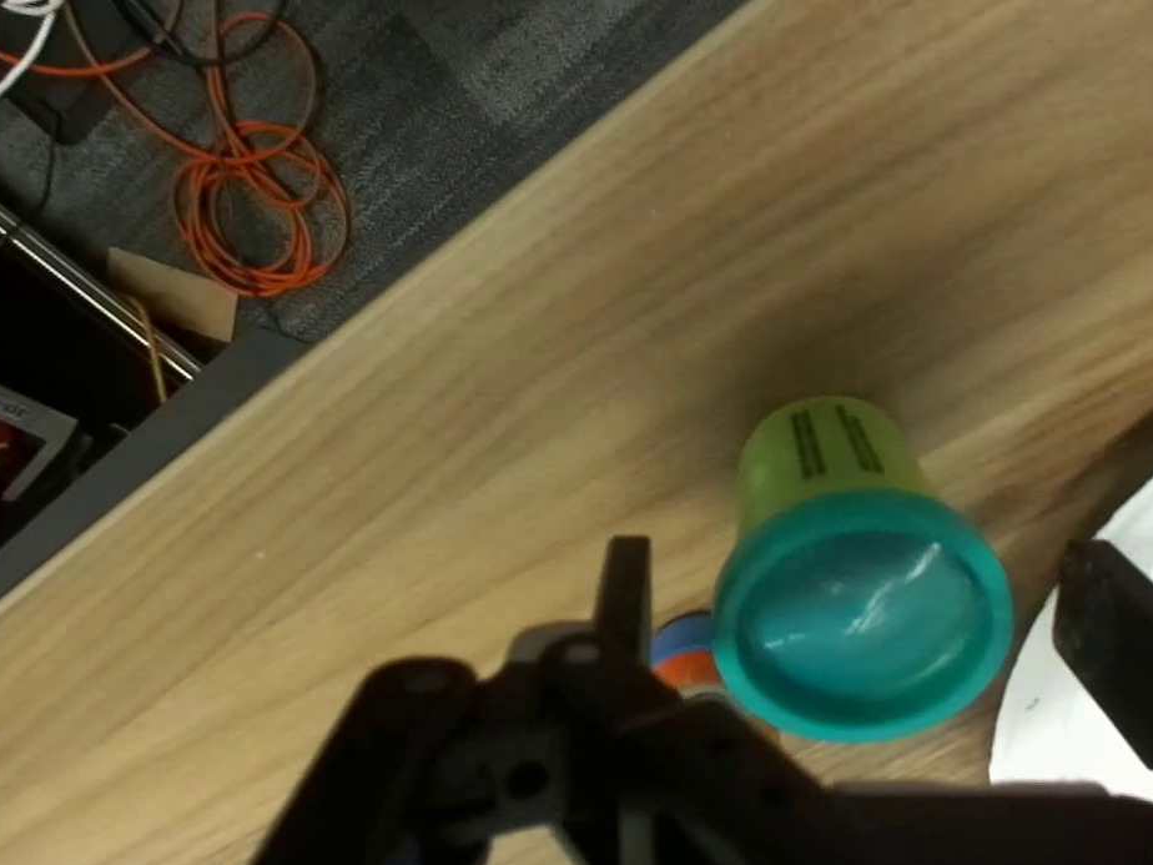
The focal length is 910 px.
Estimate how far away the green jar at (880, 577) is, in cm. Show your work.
Real size ~ 4.7 cm
Opposite edges: (731, 550), (1012, 602)
Size in the image = sqrt((1012 - 731)**2 + (602 - 550)**2) = 286 px
Distance = focal length * real size / size in the image = 910 * 4.7 / 286 = 15.0 cm
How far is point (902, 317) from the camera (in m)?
0.18
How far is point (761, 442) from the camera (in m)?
0.19
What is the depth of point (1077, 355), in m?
0.19
